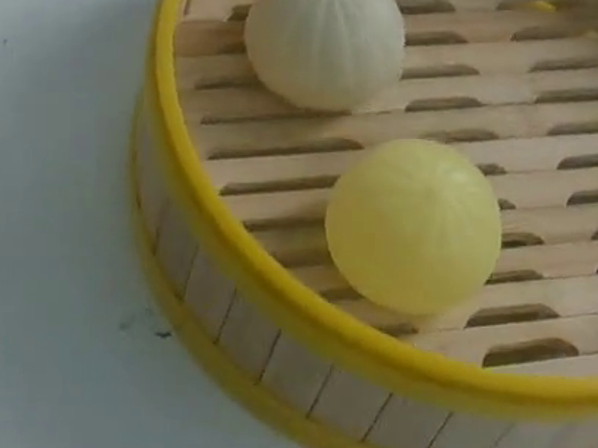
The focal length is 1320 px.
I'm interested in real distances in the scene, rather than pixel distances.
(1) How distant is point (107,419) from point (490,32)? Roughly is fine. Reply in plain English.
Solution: Point (490,32) and point (107,419) sit about 20 centimetres from each other.
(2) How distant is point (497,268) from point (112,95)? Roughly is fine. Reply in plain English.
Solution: Point (112,95) and point (497,268) sit about 15 centimetres from each other.
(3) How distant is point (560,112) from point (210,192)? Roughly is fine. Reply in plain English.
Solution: Point (210,192) and point (560,112) sit about 15 centimetres from each other.
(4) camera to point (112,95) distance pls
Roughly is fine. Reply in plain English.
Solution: The image puts point (112,95) at a depth of 46 centimetres.
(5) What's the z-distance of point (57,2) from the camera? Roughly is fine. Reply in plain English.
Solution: Looking through the camera, point (57,2) is about 48 centimetres away.
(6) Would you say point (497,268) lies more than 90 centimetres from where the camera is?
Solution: Nope
